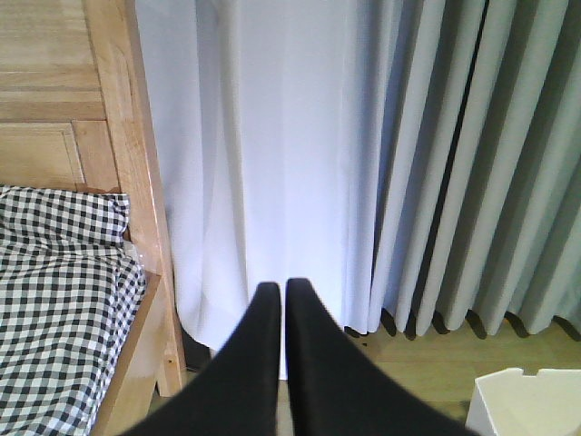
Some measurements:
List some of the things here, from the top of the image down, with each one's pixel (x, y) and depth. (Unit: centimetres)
wooden bed frame: [74, 109], 80.2 cm
white sheer curtain: [402, 158], 105.6 cm
black white checkered bedding: [71, 293], 70.8 cm
white bin: [507, 402], 70.3 cm

